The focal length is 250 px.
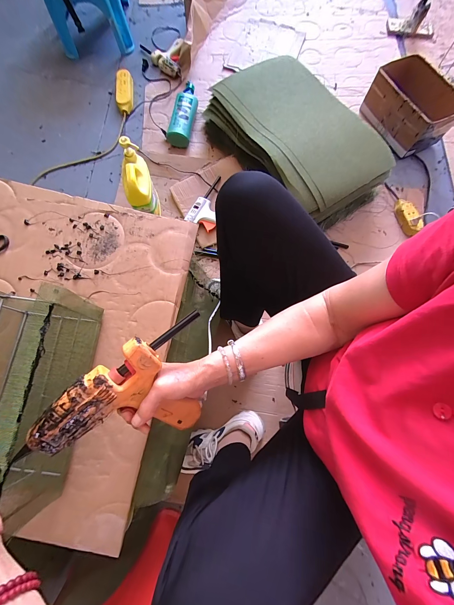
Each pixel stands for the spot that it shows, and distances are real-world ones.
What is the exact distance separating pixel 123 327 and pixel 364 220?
86.2 cm

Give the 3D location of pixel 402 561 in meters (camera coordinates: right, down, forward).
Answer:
(0.121, 0.179, 0.173)

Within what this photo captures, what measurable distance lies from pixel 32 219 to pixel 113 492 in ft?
1.674

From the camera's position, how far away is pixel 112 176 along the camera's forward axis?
3.000 ft

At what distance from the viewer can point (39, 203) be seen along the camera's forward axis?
1.633 ft

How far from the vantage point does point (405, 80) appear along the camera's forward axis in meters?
0.863

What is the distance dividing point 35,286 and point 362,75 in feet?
4.663

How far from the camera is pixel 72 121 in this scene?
3.189 ft

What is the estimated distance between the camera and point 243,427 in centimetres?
63.9

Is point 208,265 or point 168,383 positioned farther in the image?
point 208,265

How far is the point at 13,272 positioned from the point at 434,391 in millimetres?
634

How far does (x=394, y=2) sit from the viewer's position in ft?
3.889

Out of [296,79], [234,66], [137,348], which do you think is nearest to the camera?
[137,348]

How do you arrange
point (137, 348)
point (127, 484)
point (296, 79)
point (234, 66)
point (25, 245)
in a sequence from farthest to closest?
point (234, 66) → point (296, 79) → point (25, 245) → point (127, 484) → point (137, 348)

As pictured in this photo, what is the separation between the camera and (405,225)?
0.861 m

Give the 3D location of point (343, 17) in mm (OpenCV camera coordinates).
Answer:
(523, -1278, 1122)

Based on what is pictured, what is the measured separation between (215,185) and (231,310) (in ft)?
1.675

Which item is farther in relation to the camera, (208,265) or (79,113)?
(79,113)

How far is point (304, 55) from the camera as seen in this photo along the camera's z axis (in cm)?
104.1

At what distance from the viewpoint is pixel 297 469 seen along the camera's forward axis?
0.393 metres

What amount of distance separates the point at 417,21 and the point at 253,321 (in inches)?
60.00

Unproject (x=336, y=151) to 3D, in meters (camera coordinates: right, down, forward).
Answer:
(0.331, -0.456, 0.758)

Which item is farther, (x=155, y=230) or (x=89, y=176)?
(x=89, y=176)
